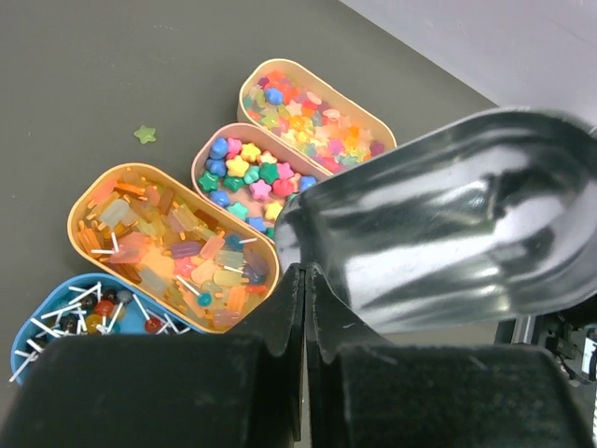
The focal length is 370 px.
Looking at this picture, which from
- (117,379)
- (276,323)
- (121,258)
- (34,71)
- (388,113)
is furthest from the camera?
(388,113)

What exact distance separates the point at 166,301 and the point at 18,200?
0.569 feet

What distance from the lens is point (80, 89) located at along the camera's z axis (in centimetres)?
39.1

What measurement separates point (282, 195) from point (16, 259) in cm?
25.8

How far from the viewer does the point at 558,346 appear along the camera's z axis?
457 millimetres

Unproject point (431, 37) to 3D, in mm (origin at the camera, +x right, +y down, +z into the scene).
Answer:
(200, -292, 564)

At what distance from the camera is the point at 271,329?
0.268ft

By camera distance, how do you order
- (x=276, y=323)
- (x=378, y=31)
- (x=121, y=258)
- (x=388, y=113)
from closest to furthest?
(x=276, y=323) < (x=121, y=258) < (x=388, y=113) < (x=378, y=31)

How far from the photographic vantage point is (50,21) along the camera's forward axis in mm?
403

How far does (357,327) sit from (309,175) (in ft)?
1.09

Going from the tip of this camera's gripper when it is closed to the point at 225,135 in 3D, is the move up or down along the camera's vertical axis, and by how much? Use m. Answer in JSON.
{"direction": "up", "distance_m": 0.114}

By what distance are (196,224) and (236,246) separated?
4.5 cm

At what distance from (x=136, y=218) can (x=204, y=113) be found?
153 millimetres

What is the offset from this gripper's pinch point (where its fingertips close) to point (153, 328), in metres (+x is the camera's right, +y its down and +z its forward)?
(-0.138, 0.075, 0.182)

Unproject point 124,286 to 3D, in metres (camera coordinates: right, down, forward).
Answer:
(-0.161, 0.055, 0.326)

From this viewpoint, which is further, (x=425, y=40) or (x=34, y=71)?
(x=425, y=40)

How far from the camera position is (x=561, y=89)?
553 millimetres

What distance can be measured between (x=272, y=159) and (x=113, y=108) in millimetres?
182

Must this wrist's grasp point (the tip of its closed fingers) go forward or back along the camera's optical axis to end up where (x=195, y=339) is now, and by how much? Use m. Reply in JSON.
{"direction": "back", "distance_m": 0.115}

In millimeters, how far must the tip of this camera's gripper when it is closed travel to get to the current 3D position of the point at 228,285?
230

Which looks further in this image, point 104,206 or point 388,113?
point 388,113

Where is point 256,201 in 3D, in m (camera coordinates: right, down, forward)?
(-0.051, -0.026, 0.400)

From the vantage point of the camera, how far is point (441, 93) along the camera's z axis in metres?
0.54

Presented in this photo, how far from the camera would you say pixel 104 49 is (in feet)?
1.35

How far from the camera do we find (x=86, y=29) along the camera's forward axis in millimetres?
412

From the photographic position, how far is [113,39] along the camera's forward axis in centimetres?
41.8

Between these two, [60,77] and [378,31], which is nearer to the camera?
[60,77]
